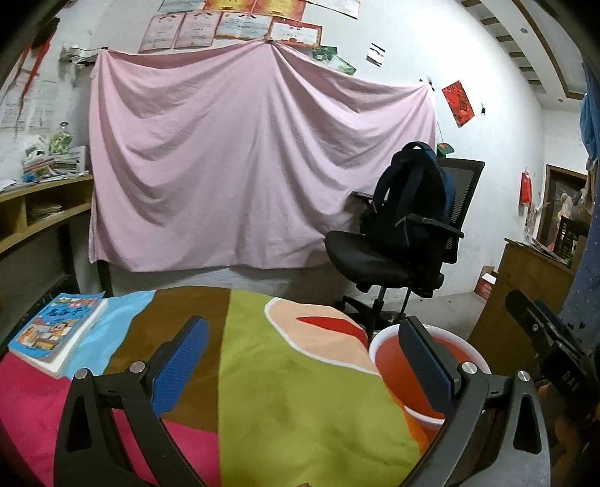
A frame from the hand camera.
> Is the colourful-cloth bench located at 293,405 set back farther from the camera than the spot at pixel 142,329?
No.
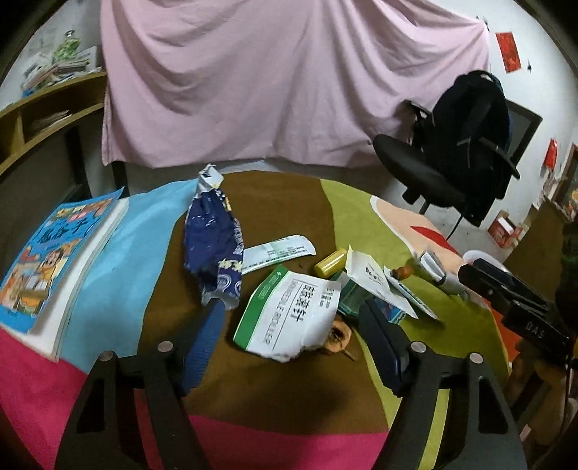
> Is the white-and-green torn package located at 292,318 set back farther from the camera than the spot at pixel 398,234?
No.
